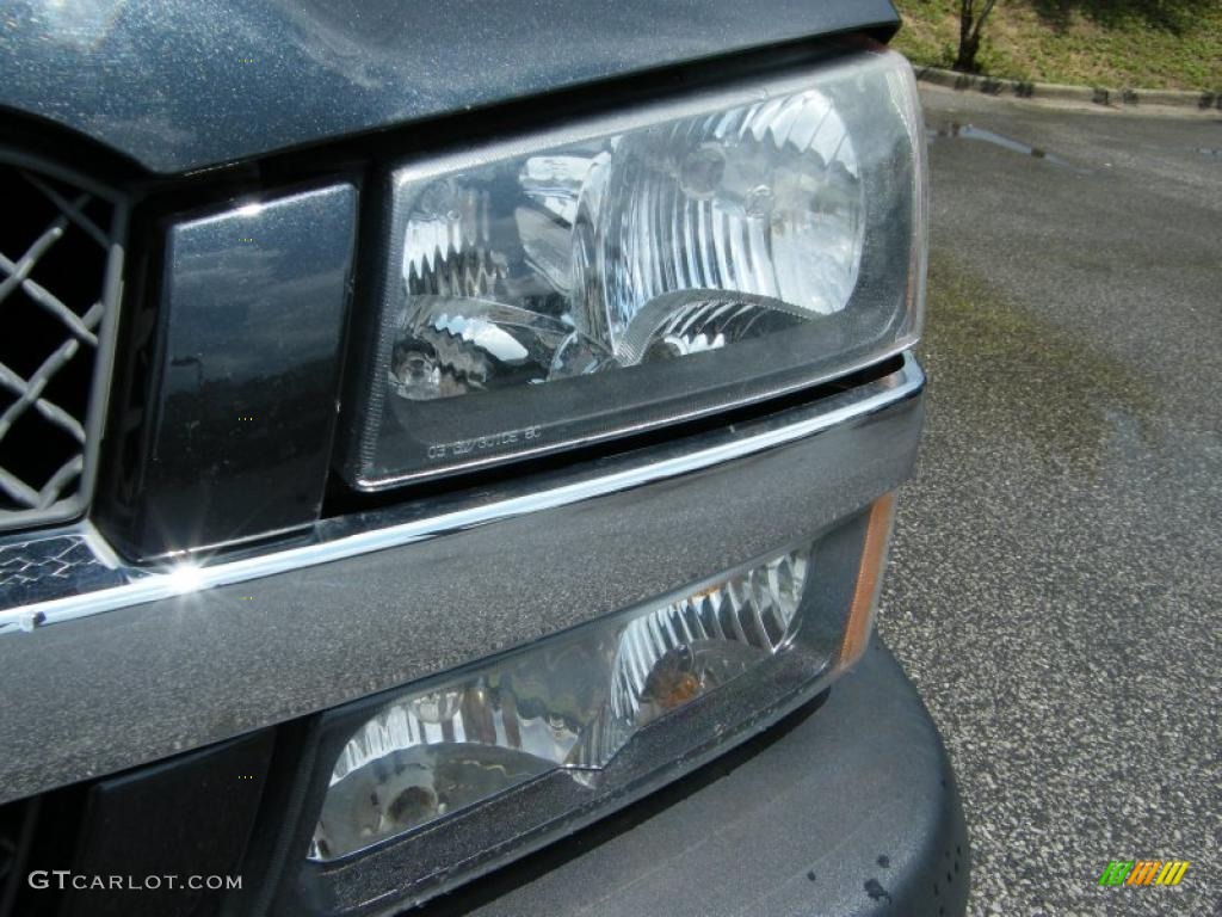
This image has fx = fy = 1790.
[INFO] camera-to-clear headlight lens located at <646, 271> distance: 106.0cm
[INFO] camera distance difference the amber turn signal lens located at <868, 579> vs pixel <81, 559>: 31.9cm
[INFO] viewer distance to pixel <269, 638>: 90.1cm
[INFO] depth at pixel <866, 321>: 110.3cm
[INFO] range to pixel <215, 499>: 88.9cm
